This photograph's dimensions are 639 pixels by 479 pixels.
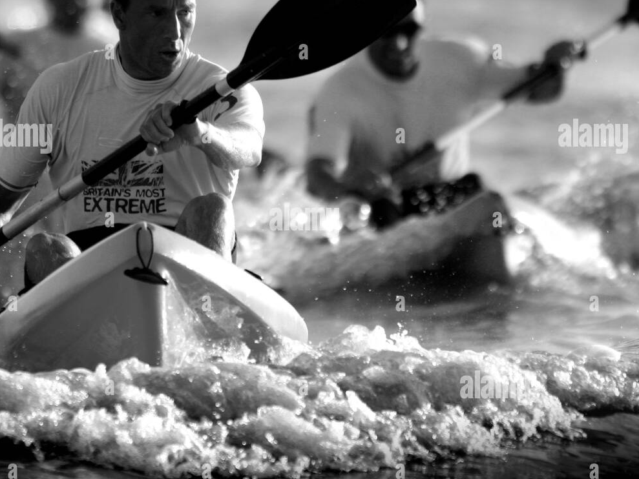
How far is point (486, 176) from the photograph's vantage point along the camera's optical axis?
17.5ft

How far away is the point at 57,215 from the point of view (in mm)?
2171

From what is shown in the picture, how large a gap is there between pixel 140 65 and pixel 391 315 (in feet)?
8.16

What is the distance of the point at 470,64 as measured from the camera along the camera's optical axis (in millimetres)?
4586

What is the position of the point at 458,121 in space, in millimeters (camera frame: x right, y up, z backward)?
(538, 457, -4325)

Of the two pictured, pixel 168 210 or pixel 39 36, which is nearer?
pixel 168 210

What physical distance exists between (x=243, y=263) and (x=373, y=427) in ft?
9.88

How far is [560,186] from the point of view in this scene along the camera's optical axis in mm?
5504

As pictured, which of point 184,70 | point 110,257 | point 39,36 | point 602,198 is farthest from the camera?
point 602,198

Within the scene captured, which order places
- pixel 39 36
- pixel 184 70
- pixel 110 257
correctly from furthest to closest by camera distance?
pixel 39 36, pixel 184 70, pixel 110 257

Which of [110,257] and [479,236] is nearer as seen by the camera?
[110,257]

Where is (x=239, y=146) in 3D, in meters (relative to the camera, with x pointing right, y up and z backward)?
(-0.14, 0.16, -1.94)

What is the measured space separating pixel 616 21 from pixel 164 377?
8.01ft

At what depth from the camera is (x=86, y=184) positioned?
6.28 ft

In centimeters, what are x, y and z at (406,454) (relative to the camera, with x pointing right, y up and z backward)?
(14, -34, -178)

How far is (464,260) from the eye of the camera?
14.4 feet

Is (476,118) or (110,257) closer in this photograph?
(110,257)

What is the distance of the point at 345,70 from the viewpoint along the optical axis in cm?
452

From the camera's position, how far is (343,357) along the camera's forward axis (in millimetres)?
2089

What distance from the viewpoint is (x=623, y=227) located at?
502 cm

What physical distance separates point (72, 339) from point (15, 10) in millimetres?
3004

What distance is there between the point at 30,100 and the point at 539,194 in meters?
3.65

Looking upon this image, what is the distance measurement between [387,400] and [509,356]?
0.48 m
